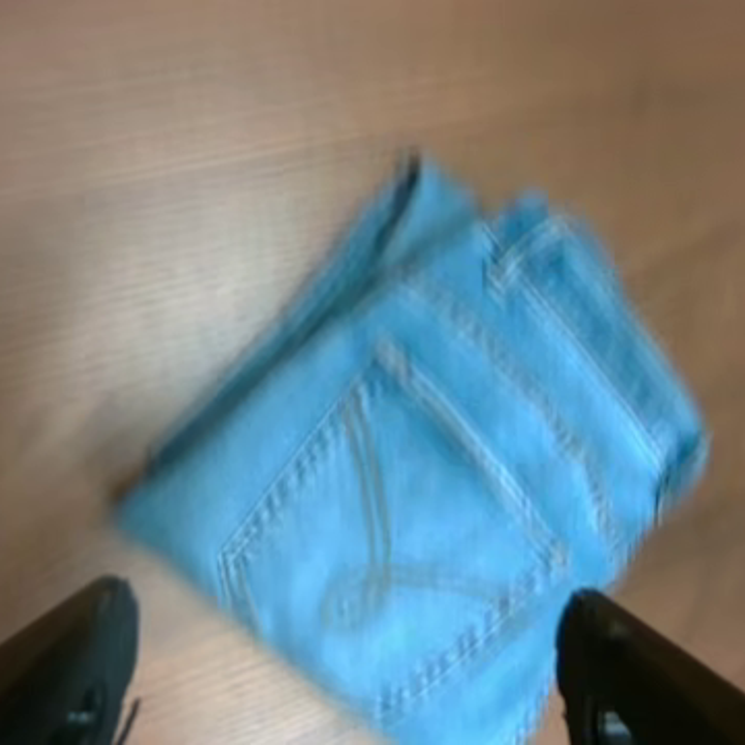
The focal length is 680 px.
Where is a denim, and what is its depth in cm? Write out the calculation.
Pixel: (421, 474)
Edges: (288, 662), (608, 262)
Apparent size = √((608 - 288)² + (662 - 262)²) = 512 px
True size ≈ 24.3 cm
Distance from the camera = focal length · true size / apparent size = 680 · 24.3 / 512 = 32.3 cm
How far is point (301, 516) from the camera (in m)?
0.289
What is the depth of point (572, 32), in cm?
39.5
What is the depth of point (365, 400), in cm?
29.5
